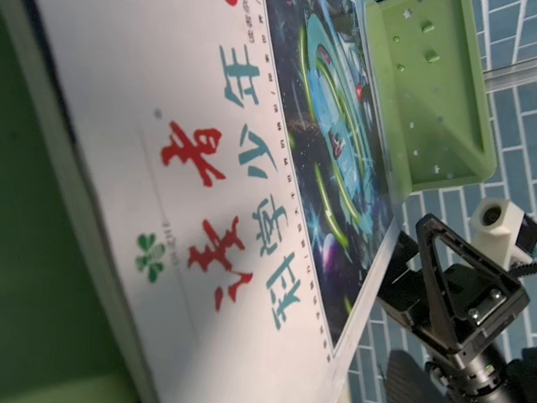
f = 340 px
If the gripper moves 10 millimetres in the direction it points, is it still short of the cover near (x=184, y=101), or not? Yes.
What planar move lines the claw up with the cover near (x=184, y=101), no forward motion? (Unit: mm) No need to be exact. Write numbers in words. Left by thirty millimetres, up by sixty millimetres.
